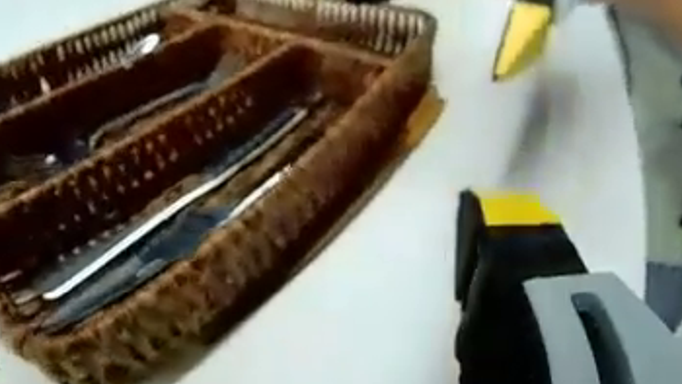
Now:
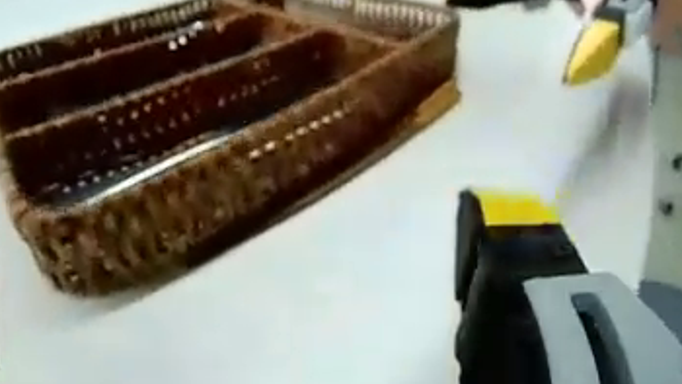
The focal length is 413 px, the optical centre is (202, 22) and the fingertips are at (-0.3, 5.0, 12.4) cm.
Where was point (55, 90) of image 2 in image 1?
[6, 138]
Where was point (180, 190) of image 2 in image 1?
[193, 279]
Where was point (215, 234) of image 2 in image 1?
[230, 304]
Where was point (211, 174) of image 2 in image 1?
[224, 252]
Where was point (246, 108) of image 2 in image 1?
[224, 141]
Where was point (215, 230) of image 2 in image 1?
[229, 300]
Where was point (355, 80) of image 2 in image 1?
[354, 114]
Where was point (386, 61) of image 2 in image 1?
[378, 85]
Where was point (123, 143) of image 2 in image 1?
[98, 204]
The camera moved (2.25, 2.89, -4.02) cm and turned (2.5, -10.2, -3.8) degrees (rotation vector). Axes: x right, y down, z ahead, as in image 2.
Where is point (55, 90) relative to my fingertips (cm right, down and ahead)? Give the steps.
Match in image 1: (6, 138)
Lens distortion: too large to triangulate
Estimated depth: about 29.5 cm
Right of the camera: about -11.1 cm
Down from the camera: about 5.1 cm
From the fingertips = (right, down, depth) - fingertips = (-11.1, 5.1, 29.5) - (-0.3, 5.0, 12.4) = (-10.8, 0.1, 17.1) cm
Would closing now pinch that exact spot? no
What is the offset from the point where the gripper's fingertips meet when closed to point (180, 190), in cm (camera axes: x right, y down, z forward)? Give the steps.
Match in image 1: (193, 279)
Lens distortion: too large to triangulate
Estimated depth: about 16.4 cm
Right of the camera: about -1.0 cm
Down from the camera: about 7.0 cm
From the fingertips = (right, down, depth) - fingertips = (-1.0, 7.0, 16.4) - (-0.3, 5.0, 12.4) = (-0.7, 2.0, 4.0) cm
Would closing now pinch that exact spot? no
